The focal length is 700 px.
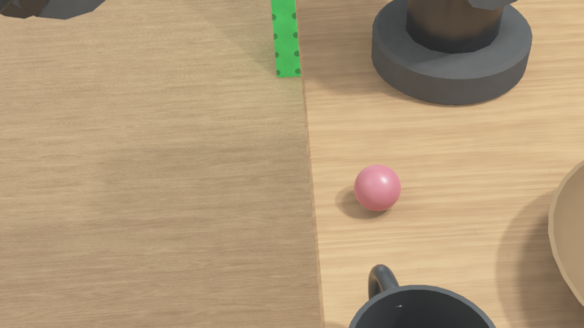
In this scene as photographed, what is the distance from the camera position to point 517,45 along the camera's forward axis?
1.941ft

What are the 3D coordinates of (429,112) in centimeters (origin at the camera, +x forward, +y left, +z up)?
(59.1, -11.5, 4.4)

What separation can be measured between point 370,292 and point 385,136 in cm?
19.0

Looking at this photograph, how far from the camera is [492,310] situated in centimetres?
45.3

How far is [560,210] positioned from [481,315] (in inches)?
5.91

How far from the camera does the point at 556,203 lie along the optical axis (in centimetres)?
45.5

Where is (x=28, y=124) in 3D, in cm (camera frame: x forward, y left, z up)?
(169.7, 63.6, 9.5)

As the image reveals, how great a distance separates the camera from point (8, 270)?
1.39m

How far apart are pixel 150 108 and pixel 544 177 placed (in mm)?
1310

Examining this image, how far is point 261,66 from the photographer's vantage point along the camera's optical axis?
1815mm

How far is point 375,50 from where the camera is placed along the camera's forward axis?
0.62 m

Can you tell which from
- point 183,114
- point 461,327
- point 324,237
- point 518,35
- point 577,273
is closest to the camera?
point 461,327

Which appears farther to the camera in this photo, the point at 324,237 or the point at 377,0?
the point at 377,0

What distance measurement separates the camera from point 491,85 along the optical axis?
0.58 metres

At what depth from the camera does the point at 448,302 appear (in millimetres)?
361

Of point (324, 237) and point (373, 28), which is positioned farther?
point (373, 28)

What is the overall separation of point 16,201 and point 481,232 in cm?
125.6

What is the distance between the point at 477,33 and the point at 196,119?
116.9 cm

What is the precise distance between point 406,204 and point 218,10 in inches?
62.56

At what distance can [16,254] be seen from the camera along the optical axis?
141.8cm

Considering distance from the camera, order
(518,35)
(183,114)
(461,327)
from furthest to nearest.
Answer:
(183,114) > (518,35) > (461,327)

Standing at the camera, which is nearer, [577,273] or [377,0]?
[577,273]

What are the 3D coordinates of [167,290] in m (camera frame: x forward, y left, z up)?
(1.338, 0.237, -0.241)
